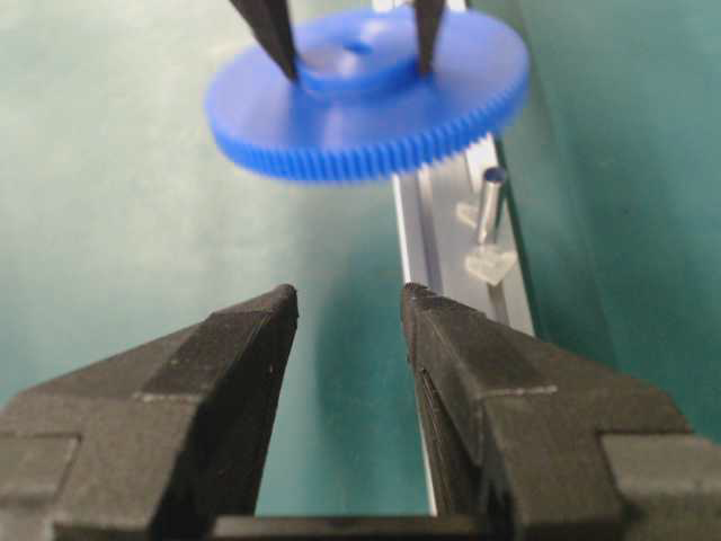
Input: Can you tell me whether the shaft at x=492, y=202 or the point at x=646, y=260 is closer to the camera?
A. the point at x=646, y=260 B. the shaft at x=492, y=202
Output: B
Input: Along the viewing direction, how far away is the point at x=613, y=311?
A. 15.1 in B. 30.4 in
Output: A
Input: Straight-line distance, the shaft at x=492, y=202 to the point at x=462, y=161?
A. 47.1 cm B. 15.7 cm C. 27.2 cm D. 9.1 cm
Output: D
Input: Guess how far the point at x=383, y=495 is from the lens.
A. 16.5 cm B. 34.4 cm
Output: B
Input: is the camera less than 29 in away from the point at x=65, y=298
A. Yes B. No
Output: A
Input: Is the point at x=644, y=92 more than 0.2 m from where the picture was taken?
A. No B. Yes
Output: B
